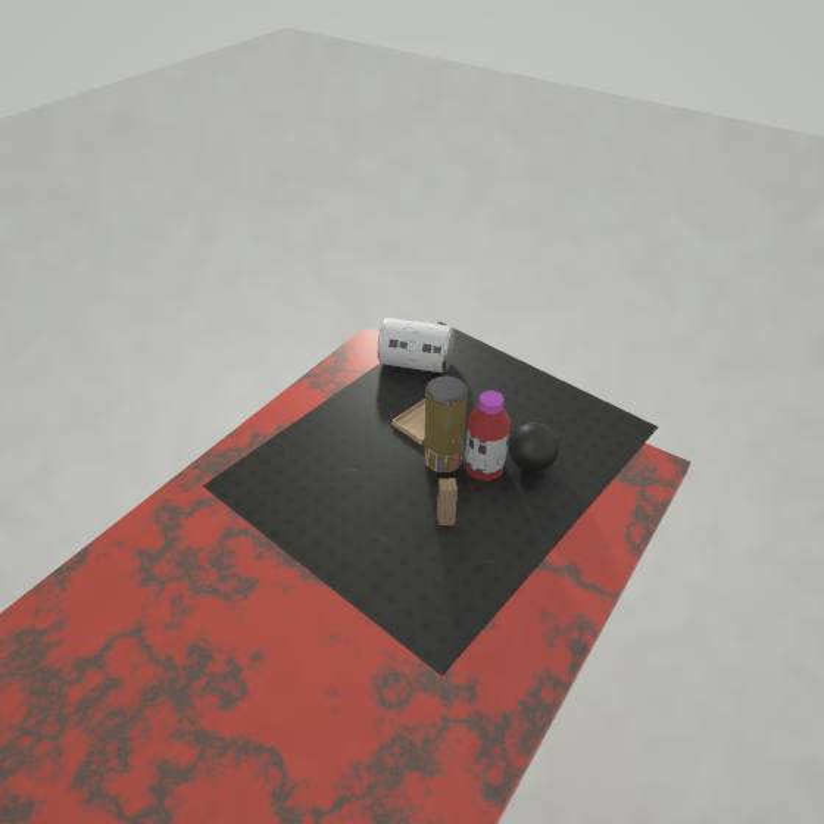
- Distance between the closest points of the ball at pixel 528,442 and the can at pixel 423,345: 18cm
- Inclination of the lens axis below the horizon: 42°
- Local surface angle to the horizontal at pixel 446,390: 1°
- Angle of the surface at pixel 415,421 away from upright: 88°
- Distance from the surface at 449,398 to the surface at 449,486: 11cm
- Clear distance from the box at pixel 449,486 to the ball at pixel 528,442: 11cm
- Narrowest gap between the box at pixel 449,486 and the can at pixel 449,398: 7cm
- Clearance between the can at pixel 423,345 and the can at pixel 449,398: 14cm
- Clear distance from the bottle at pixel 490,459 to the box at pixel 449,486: 7cm
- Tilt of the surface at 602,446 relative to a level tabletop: 0°
